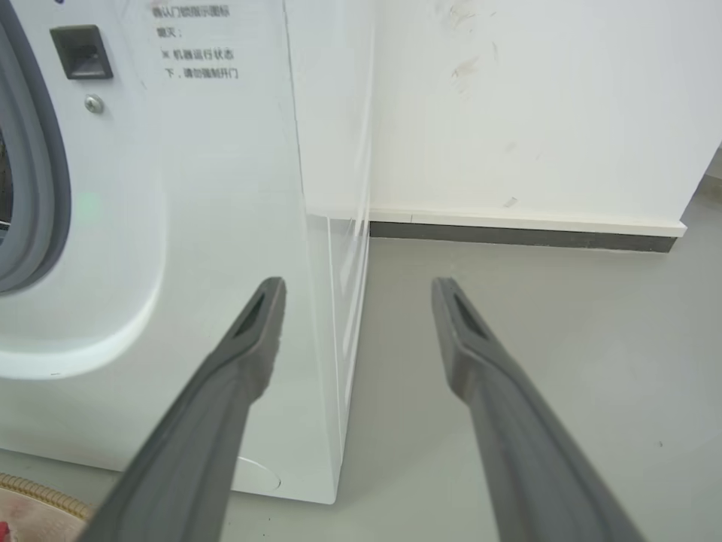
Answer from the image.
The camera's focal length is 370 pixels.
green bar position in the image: can't see any green bar
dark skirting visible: yes
